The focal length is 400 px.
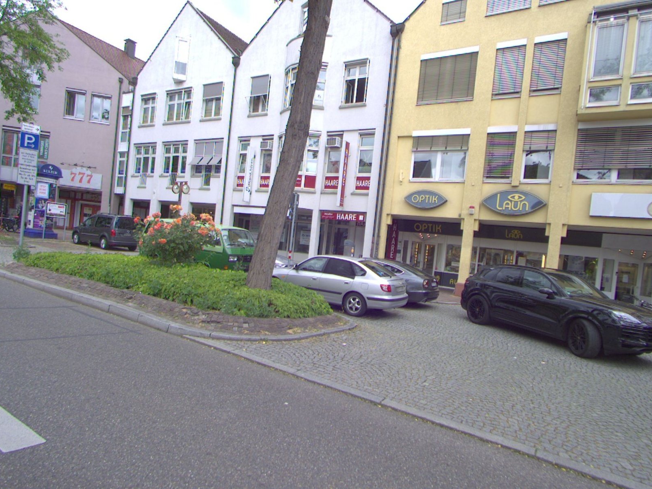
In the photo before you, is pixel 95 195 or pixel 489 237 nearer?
pixel 489 237

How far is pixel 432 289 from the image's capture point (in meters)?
12.5

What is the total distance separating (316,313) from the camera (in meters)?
8.05

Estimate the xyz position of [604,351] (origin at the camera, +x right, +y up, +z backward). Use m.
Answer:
(6.38, -2.36, -8.99)

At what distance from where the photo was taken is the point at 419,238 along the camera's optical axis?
21.0 meters

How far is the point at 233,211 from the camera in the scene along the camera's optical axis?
24.2 metres

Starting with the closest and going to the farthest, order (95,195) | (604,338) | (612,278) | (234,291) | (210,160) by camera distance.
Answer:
(234,291) < (604,338) < (612,278) < (210,160) < (95,195)

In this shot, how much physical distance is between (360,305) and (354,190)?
34.8ft

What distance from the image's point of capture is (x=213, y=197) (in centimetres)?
2503

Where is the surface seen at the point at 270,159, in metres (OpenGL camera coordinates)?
(-3.10, 4.62, -22.98)

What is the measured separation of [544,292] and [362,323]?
4162 mm

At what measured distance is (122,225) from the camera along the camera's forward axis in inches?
863

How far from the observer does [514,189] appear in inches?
623

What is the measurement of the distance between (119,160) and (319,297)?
29826mm

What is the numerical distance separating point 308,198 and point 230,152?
6654mm

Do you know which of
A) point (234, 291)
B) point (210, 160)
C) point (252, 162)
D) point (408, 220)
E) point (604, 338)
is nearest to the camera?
point (234, 291)

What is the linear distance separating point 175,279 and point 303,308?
256 cm

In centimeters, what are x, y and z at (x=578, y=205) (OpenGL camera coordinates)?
(934, 138, -1468)

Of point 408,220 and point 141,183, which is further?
point 141,183

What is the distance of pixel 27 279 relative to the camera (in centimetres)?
911

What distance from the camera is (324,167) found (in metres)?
20.8

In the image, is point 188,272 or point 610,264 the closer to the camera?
point 188,272

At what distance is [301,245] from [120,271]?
57.8 ft
